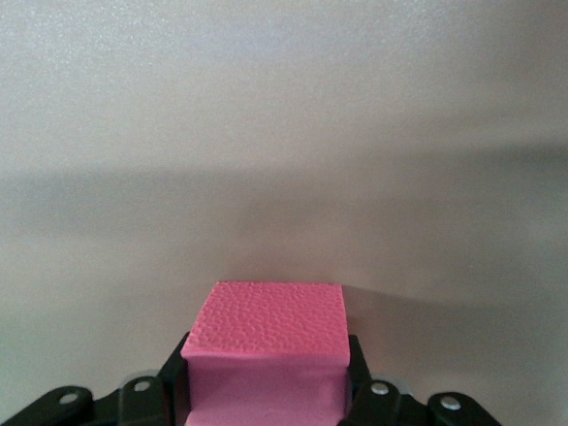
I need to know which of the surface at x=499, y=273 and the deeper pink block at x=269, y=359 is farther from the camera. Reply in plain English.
Between the deeper pink block at x=269, y=359 and the surface at x=499, y=273, the one that lies farther from the camera is the surface at x=499, y=273.
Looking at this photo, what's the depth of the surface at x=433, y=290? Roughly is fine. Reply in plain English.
The surface at x=433, y=290 sits 0.17 meters from the camera.
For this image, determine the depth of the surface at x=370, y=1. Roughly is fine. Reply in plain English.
The surface at x=370, y=1 is at a depth of 0.14 meters.
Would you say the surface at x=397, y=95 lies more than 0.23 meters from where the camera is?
nope
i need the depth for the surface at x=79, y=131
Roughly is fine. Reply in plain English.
From the look of it, the surface at x=79, y=131 is 0.16 meters from the camera.
